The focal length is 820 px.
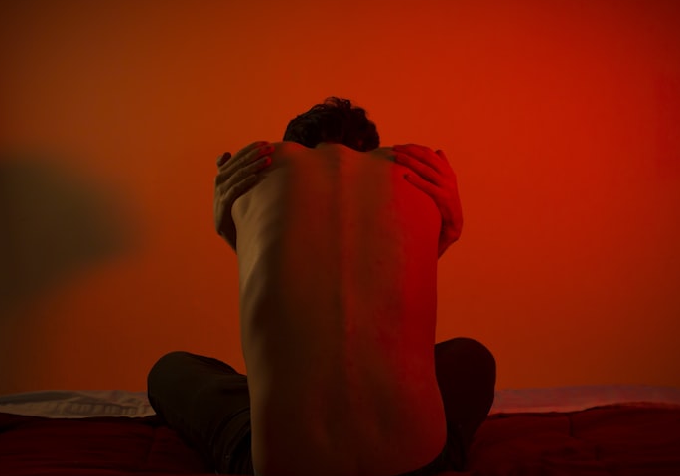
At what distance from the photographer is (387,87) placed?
300 centimetres

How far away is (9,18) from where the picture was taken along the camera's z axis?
299 centimetres

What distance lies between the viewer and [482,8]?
2.98m

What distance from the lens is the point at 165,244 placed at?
305cm

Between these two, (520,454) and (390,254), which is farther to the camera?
(520,454)

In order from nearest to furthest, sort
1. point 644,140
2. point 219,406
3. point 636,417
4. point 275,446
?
point 275,446
point 219,406
point 636,417
point 644,140

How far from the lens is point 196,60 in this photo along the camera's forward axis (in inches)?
118

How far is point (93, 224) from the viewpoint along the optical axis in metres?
3.04

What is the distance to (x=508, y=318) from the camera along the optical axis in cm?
306

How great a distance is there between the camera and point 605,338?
9.99 feet

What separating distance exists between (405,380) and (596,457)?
1.69ft

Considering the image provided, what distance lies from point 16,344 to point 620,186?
2301mm

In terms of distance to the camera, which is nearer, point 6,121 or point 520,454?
point 520,454

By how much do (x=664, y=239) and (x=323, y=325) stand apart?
6.96ft

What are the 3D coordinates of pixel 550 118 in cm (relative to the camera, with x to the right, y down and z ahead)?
(76, -43, 301)

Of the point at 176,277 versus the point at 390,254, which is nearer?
the point at 390,254

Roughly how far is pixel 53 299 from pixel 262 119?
1.03 meters

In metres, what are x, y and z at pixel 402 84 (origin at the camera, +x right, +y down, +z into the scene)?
(0.23, -0.55, 3.00)

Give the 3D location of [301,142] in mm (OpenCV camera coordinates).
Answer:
(-73, -180, 1558)

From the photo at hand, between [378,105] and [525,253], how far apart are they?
0.77 m

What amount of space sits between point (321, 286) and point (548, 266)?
1932 millimetres

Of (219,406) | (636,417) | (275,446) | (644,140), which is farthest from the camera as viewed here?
(644,140)

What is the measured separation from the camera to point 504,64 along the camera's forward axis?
2.99 metres
